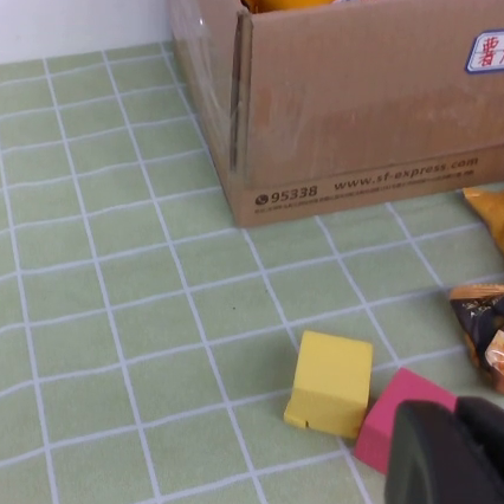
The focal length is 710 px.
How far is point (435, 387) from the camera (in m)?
0.36
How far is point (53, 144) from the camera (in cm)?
55.3
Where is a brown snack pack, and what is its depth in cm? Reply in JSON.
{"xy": [502, 317], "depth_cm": 39.9}
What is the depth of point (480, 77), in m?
0.41
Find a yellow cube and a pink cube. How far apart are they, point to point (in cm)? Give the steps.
Yellow cube: at (328, 402), depth ≈ 36.4 cm
Pink cube: at (407, 386), depth ≈ 35.9 cm
Gap across the image ≈ 3.9 cm
Depth gap = 36.4 - 35.9 = 0.5 cm
Straight-line distance = √(gap across the image² + depth gap²) = √(3.9² + 0.5²) = 3.9 cm
